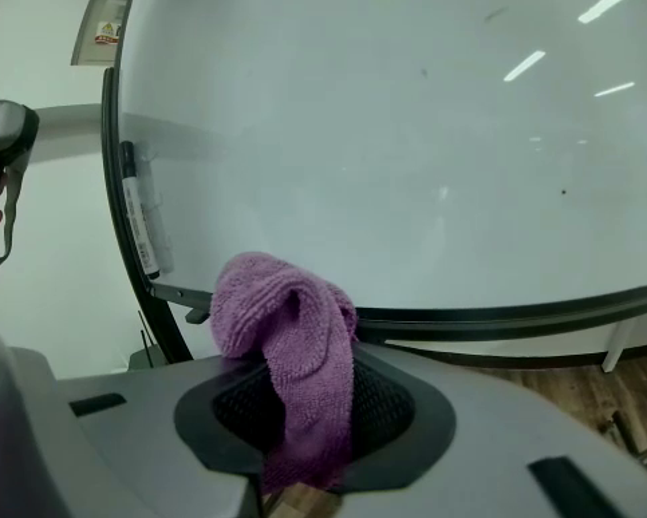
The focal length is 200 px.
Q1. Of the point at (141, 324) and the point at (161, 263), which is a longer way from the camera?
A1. The point at (141, 324) is further away.

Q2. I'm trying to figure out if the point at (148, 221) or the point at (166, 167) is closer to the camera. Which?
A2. The point at (166, 167), I think.

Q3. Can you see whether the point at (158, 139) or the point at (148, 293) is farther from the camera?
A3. The point at (148, 293) is further.

